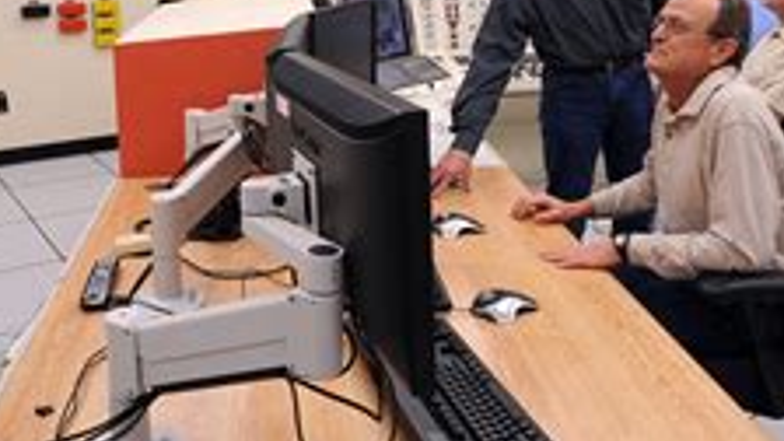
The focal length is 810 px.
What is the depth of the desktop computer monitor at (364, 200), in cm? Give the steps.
Opposite edges: (317, 59), (423, 392)
Real size ≈ 34.2 cm
Size in pixels = √((423 − 317)² + (392 − 59)²) = 349 px
Depth = focal length × real size / size in pixels = 810 × 34.2 / 349 = 79.4 cm
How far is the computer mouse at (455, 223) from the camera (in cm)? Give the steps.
Opposite edges: (434, 230), (482, 223)
Real size ≈ 10.4 cm
Size in pixels = √((482 − 434)² + (230 − 223)²) = 49 px
Depth = focal length × real size / size in pixels = 810 × 10.4 / 49 = 171.9 cm
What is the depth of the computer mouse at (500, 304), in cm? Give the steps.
Opposite edges: (471, 304), (538, 308)
Real size ≈ 11.4 cm
Size in pixels = √((538 − 471)² + (308 − 304)²) = 67 px
Depth = focal length × real size / size in pixels = 810 × 11.4 / 67 = 137.8 cm
